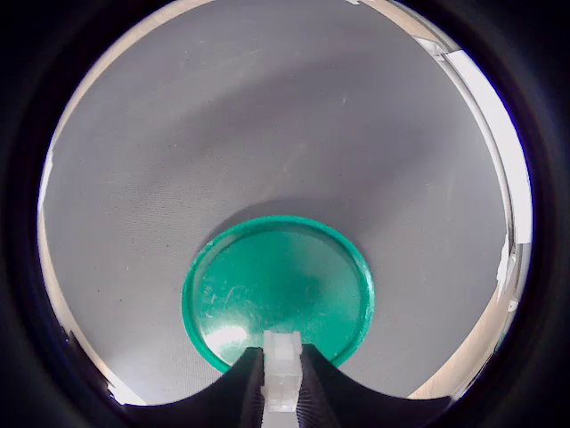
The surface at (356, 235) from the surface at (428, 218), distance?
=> roughly 5 cm
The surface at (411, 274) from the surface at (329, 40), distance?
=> roughly 14 cm
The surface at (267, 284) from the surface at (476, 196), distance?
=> roughly 16 cm
